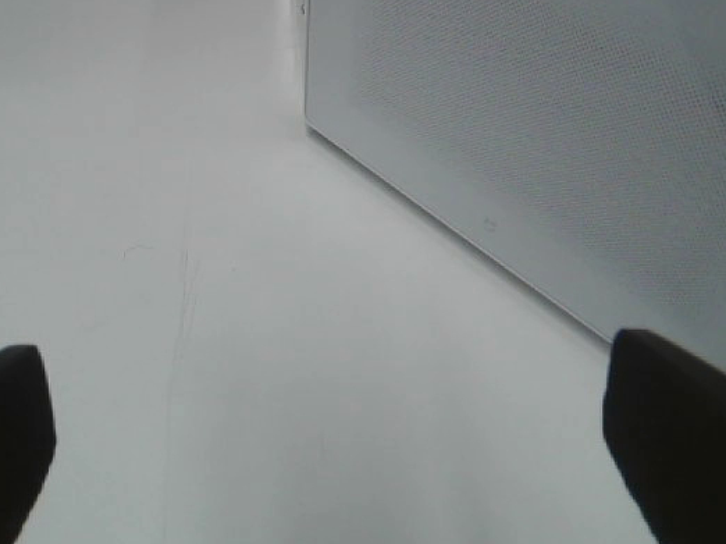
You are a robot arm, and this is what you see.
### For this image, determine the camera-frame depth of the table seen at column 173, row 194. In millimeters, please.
476 millimeters from the camera.

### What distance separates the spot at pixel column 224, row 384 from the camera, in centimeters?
39.1 centimeters, roughly.

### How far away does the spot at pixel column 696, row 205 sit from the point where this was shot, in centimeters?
Approximately 31.7 centimeters.

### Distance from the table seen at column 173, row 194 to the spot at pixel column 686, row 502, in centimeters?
Estimated: 42.2 centimeters.

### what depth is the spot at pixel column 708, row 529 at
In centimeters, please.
The depth is 9.9 centimeters.

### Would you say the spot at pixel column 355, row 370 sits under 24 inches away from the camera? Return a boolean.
true

